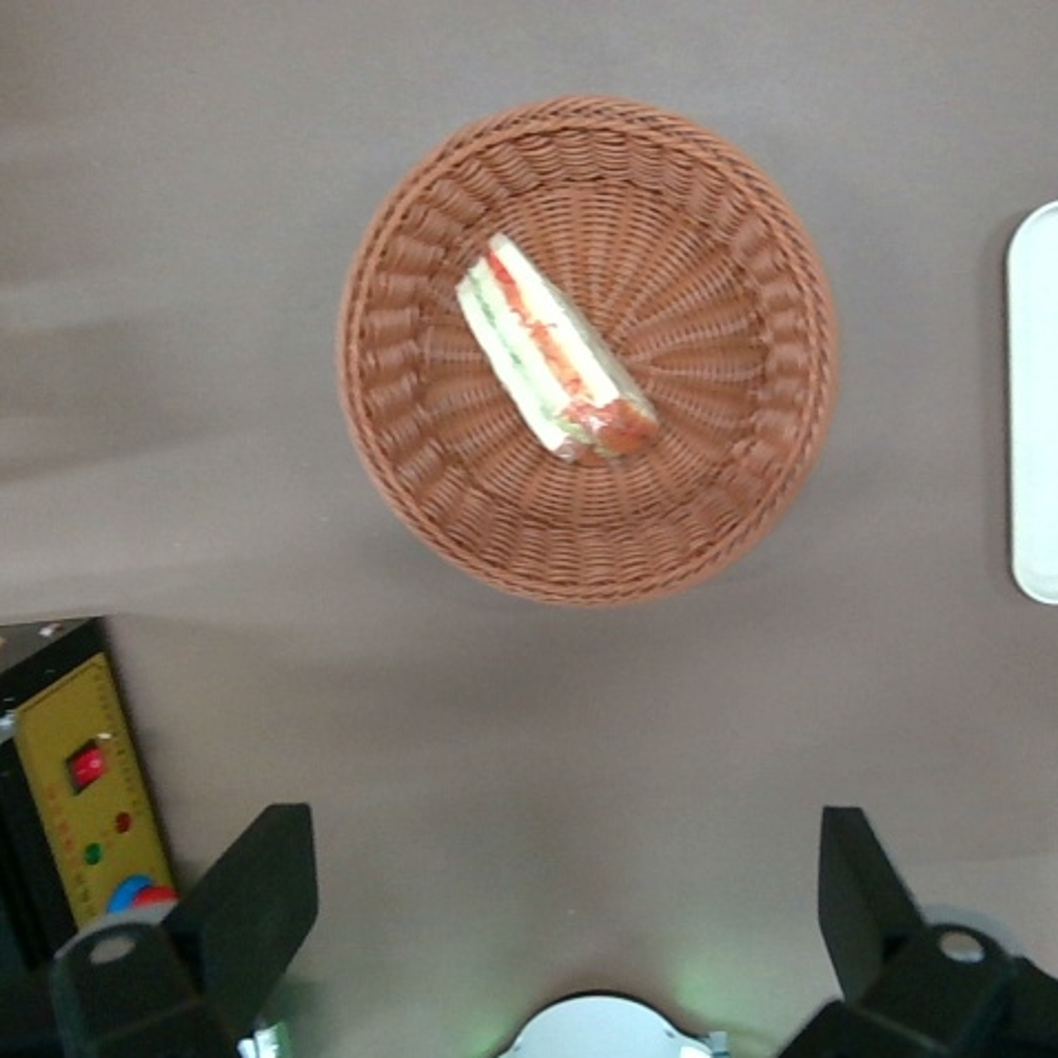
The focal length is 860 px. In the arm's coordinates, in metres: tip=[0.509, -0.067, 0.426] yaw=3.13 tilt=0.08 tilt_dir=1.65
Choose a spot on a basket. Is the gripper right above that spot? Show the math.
Basket: pixel (639, 211)
Where the gripper would land: (610, 469)
Offset right in the image ≈ 0.021 m
Offset up in the image ≈ 0.158 m
Image right, in the arm's axes = (cos(yaw), sin(yaw)) = (cos(3.13), sin(3.13)) = (-1.000, 0.012)
Image up, in the arm's axes = (-sin(yaw), cos(yaw)) = (-0.012, -1.000)
Move = offset right × image right + offset up × image up = 0.021 × (-1.000, 0.012) + 0.158 × (-0.012, -1.000) = (-0.023, -0.158) m
Goal = tip + move = (0.509, -0.067) + (-0.023, -0.158) = (0.486, -0.225) m
Distance to move = √((-0.023)² + (-0.158)²) = 0.160 m
Lined up (within 0.02 m)? 0.160 ≥ 0.02, so no
